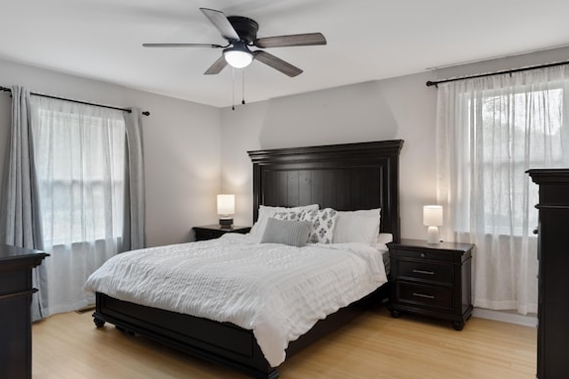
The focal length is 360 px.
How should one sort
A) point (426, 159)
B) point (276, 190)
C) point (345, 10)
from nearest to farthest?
point (345, 10)
point (426, 159)
point (276, 190)

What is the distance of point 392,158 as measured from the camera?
4149 mm

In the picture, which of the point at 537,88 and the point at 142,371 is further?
the point at 537,88

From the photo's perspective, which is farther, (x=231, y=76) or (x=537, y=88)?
(x=231, y=76)

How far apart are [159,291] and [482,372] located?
2.45 metres

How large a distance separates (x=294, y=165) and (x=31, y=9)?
316cm

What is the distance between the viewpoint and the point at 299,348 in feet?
8.76

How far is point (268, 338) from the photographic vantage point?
7.48 feet

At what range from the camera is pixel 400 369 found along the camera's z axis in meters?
2.64

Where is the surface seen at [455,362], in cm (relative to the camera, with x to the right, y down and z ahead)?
(129, 130, 275)

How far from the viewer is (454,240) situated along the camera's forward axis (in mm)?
3844

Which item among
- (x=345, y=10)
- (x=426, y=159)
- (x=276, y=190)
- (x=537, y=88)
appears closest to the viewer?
(x=345, y=10)

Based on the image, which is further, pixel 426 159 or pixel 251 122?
pixel 251 122

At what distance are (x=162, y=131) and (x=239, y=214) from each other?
1.65m

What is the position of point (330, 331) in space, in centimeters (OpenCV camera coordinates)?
(38, 118, 303)

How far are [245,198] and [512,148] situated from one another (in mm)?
3508

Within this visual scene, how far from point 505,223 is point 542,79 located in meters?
1.38

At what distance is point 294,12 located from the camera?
2607 mm

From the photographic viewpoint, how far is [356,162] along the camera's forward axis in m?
4.37

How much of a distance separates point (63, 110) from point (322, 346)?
3.61 m

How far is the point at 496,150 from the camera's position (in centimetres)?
357

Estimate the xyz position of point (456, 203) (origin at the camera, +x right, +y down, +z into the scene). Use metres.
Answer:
(1.80, 0.14, 3.79)

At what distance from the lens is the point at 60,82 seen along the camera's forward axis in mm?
4033
